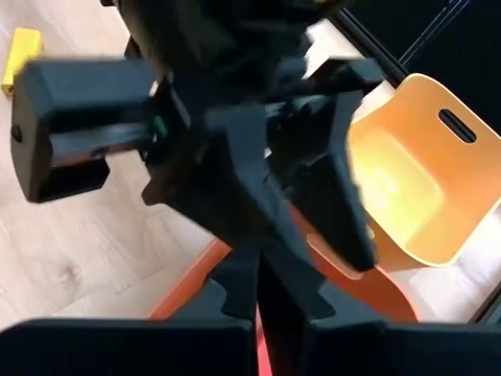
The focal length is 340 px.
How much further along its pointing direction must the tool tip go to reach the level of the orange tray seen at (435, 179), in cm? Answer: 27.4cm.
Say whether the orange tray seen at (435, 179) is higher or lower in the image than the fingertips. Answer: Higher.
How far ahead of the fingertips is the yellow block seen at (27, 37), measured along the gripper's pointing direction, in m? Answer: 0.260m.
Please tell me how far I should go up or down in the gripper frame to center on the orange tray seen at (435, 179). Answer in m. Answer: Down 0.070m.
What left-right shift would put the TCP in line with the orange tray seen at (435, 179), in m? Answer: Right 0.234m.
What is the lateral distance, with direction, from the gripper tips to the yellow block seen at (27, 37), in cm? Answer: Left 20.3cm.
